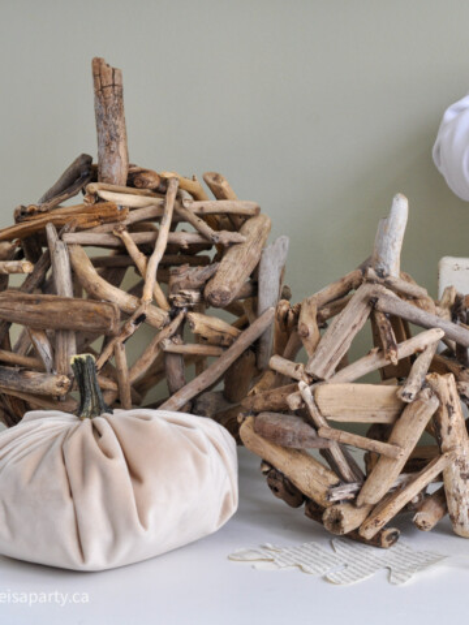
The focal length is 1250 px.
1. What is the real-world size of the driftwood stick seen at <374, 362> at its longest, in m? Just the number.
0.100
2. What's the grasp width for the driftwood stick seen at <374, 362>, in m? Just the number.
0.011
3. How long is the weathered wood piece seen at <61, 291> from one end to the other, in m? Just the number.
0.100
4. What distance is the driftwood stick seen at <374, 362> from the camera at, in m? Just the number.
0.740
